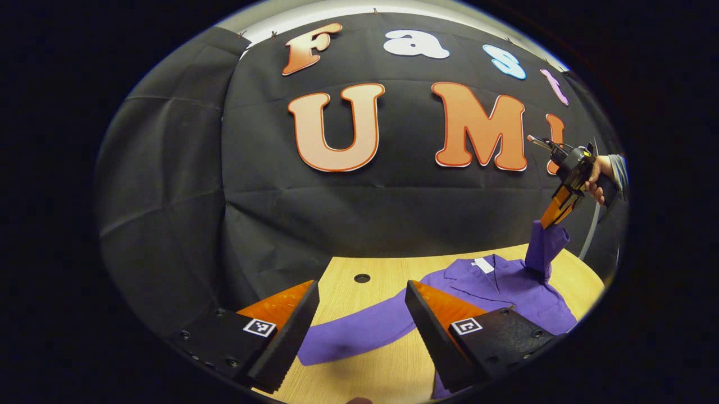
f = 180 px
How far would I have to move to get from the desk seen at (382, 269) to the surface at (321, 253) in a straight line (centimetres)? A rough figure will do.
28
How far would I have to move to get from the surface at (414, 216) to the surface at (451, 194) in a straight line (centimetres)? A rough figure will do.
15
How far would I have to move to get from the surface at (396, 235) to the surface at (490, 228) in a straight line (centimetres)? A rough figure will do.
39
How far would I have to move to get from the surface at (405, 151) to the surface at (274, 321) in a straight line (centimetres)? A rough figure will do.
54
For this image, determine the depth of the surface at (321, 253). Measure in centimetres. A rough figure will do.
73
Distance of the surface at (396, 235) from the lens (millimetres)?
645
